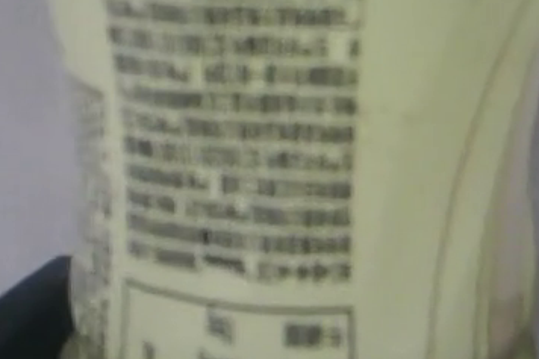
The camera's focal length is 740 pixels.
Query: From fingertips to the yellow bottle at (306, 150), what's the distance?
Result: The gap is 0.064 metres.
